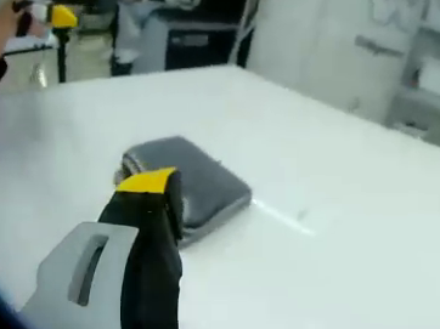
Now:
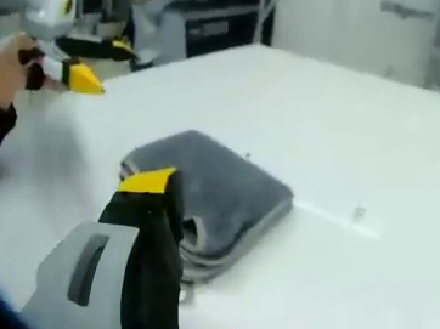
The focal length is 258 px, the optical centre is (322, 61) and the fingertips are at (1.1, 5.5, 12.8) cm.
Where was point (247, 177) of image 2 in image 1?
[220, 175]
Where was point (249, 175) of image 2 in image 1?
[222, 174]
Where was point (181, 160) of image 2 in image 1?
[172, 158]
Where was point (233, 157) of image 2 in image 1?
[210, 160]
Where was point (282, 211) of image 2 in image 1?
[242, 204]
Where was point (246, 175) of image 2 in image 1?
[220, 173]
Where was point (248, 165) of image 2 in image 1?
[221, 167]
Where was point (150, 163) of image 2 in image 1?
[148, 157]
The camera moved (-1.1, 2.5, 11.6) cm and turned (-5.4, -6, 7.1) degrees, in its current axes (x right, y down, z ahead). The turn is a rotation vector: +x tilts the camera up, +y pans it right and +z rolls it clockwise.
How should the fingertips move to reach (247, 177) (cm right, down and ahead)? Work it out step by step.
Same point in image 1: (220, 175)
Lens distortion: too large to triangulate
Depth by eye ≈ 27.8 cm
Right of the camera ≈ -9.1 cm
Down from the camera ≈ 14.0 cm
From the fingertips = (right, down, depth) - fingertips = (-9.1, 14.0, 27.8) - (1.1, 5.5, 12.8) = (-10.2, 8.5, 15.0) cm
Is that point where the fingertips would close? no
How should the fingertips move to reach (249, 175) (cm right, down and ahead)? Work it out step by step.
Same point in image 1: (222, 174)
Lens distortion: too large to triangulate
Depth by eye ≈ 28.4 cm
Right of the camera ≈ -8.9 cm
Down from the camera ≈ 13.9 cm
From the fingertips = (right, down, depth) - fingertips = (-8.9, 13.9, 28.4) - (1.1, 5.5, 12.8) = (-10.0, 8.4, 15.6) cm
Is that point where the fingertips would close? no
